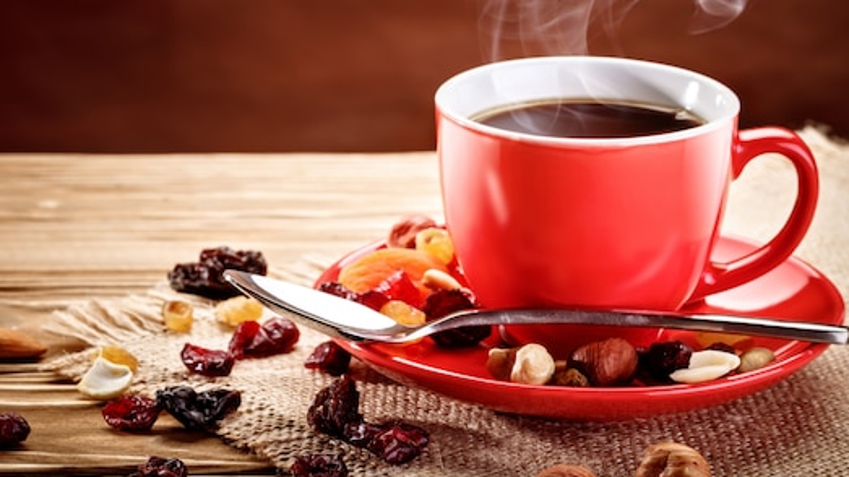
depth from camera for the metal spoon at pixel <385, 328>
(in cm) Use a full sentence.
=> The metal spoon at pixel <385, 328> has a depth from the camera of 49.3cm.
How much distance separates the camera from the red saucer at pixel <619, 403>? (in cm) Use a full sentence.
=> In this image, the depth of the red saucer at pixel <619, 403> is roughly 45.5cm.
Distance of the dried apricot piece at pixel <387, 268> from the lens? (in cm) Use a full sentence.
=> The depth at the dried apricot piece at pixel <387, 268> is 54.9cm.
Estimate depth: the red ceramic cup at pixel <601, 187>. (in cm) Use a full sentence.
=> The estimated depth of the red ceramic cup at pixel <601, 187> from the camera is 48.7cm.
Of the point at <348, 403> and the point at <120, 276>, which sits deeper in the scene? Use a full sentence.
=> For the point at <348, 403> versus the point at <120, 276>, the deeper object is the point at <120, 276>.
